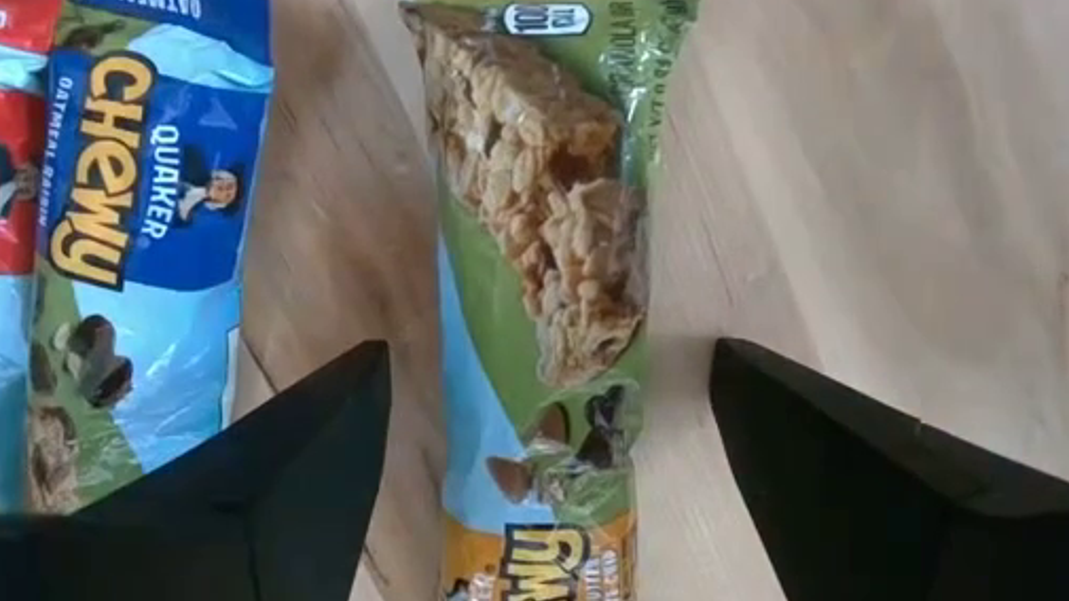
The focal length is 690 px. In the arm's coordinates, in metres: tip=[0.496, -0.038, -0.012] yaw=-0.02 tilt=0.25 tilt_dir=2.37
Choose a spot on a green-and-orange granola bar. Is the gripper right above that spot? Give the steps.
Green-and-orange granola bar: at (545, 246)
Spot straight below the gripper: (555, 366)
Gap right in the picture ≈ 0.000 m
Gap up in the picture ≈ 0.025 m
Picture right, in the arm's axes = (cos(yaw), sin(yaw)) = (cos(-0.02), sin(-0.02)) = (1.000, -0.020)
Picture up, in the arm's axes = (-sin(yaw), cos(yaw)) = (0.020, 1.000)
Move = gap right × picture right + gap up × picture up = 0.000 × (1.000, -0.020) + 0.025 × (0.020, 1.000) = (0.001, 0.025) m
Goal = tip + move = (0.496, -0.038) + (0.001, 0.025) = (0.497, -0.013) m
Length of the move = √(0.001² + 0.025²) = 0.025 m
Lined up (within 0.02 m)? 0.025 ≥ 0.02, so no
